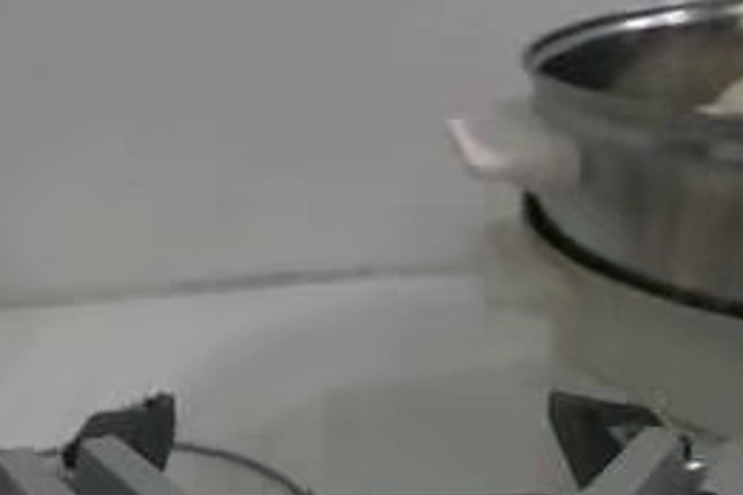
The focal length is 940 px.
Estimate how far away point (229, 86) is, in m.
0.719
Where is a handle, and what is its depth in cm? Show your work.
Position in the image: (513, 152)
Opposite edges: (456, 146), (576, 146)
Span in pixels = 576 - 456 = 120 px
Physical span ~ 5.2 cm
Distance from the camera = focal length * physical span / span in pixels = 940 * 5.2 / 120 = 40.7 cm
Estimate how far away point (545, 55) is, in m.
0.453
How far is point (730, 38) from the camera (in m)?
0.517
